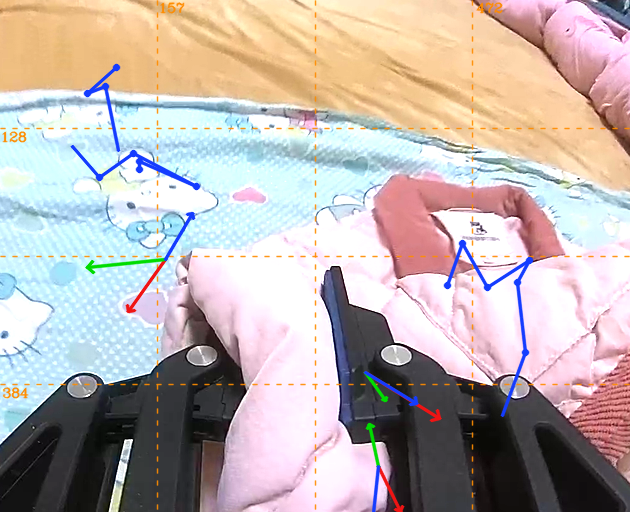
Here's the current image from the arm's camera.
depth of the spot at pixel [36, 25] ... 40.8 cm
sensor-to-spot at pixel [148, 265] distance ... 28.7 cm
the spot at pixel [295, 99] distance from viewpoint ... 45.3 cm
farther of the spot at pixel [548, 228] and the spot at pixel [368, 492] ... The spot at pixel [548, 228]
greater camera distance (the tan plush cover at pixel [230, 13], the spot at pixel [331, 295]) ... The tan plush cover at pixel [230, 13]
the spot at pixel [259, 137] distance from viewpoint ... 39.1 cm
